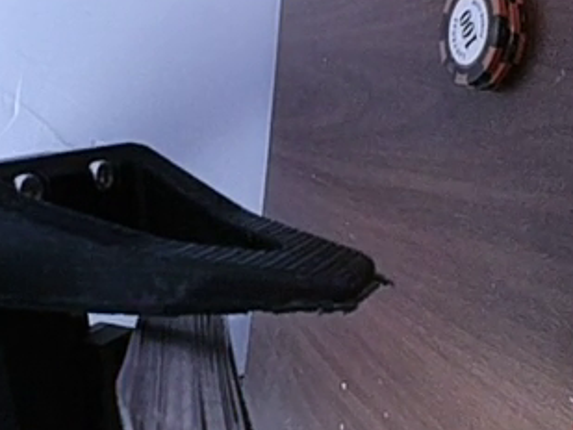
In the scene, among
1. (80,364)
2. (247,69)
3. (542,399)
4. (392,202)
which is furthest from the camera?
(247,69)

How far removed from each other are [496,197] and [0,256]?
0.544 ft

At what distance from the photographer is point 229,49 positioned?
52.4cm

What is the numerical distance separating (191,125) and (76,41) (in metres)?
0.122

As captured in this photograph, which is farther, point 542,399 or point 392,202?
point 392,202

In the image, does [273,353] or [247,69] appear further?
[247,69]

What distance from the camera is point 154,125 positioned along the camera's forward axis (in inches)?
20.78

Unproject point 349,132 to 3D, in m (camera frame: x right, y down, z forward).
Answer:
(0.034, -0.044, 0.340)

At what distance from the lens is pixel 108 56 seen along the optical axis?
1.647 ft

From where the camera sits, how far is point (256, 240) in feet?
0.365

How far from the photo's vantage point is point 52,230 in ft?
0.314

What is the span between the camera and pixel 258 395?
0.476m

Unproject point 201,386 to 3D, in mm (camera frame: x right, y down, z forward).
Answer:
(-12, 25, 88)

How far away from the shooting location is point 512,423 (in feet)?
0.627

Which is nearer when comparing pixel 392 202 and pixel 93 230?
pixel 93 230

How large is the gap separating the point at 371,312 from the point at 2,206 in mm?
227

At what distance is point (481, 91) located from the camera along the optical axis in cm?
22.1

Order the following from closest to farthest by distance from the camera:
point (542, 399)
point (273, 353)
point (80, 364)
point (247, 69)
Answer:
point (80, 364) → point (542, 399) → point (273, 353) → point (247, 69)

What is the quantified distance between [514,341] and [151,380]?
5.69 inches

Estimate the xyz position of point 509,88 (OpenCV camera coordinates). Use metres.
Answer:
(0.077, -0.041, 0.203)

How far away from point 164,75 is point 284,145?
138 millimetres

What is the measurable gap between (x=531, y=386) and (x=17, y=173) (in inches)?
6.30

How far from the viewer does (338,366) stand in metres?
0.337
